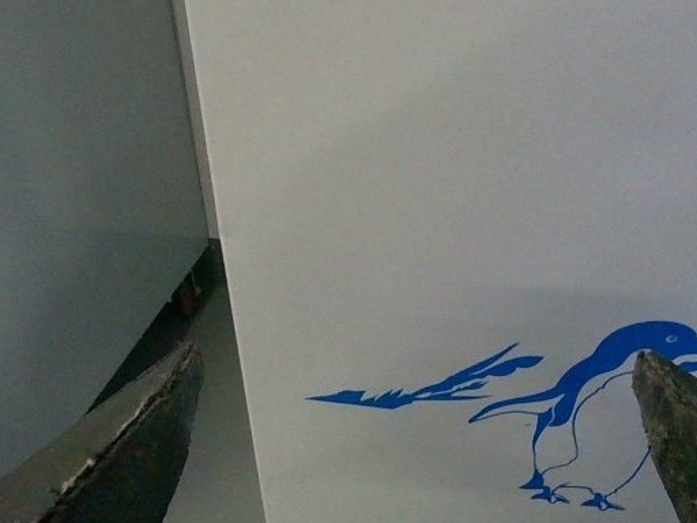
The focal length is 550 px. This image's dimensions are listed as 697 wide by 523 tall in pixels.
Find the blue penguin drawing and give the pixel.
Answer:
[601, 391]

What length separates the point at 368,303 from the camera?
0.816ft

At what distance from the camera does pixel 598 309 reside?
22.9cm

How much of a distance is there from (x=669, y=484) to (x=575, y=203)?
0.13 m

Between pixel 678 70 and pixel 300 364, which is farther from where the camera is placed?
pixel 300 364

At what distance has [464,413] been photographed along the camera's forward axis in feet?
0.90

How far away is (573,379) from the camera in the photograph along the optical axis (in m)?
0.25

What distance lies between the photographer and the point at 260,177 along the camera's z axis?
0.22 m

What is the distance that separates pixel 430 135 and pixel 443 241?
0.05m

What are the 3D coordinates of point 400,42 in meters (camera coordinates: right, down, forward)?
(0.018, -0.074, 0.183)

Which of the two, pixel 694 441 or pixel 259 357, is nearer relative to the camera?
pixel 694 441

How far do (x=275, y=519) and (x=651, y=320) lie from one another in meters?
0.27

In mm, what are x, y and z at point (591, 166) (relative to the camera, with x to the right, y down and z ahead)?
(89, -35, 195)

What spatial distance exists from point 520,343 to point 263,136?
144 millimetres

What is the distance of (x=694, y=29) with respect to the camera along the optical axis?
16.7 centimetres

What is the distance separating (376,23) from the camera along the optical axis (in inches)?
7.12

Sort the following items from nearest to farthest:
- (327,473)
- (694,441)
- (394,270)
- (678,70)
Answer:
(694,441)
(678,70)
(394,270)
(327,473)

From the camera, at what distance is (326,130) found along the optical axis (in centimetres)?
20.4

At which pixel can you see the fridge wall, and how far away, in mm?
(478, 164), 201 mm
